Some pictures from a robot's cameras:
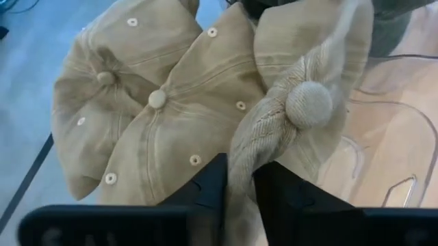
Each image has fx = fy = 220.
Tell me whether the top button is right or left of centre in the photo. right
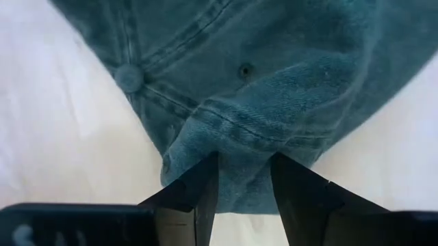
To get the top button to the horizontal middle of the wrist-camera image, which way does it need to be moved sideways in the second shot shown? right
